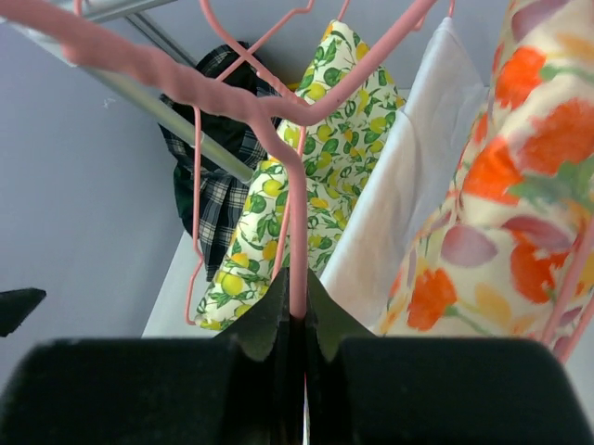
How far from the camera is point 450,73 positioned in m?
0.343

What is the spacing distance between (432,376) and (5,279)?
84.8 cm

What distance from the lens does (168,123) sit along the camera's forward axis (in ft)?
1.227

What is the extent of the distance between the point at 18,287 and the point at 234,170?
537mm

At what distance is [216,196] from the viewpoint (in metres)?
0.731

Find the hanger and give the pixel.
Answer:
(297, 269)

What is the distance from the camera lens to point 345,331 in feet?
0.270

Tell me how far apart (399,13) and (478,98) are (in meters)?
0.249

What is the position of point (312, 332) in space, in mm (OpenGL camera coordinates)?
(3, -24, -82)

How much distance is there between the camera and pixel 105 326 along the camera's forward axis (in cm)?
84.2

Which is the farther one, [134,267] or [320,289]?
[134,267]

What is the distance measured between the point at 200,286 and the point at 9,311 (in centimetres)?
52.8

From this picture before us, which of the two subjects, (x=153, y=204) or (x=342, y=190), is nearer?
(x=342, y=190)

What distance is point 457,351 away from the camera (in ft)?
0.109

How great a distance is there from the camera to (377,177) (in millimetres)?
316

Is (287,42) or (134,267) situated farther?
(134,267)

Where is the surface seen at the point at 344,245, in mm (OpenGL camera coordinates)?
(37, -16, -304)

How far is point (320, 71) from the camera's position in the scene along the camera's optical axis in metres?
0.375
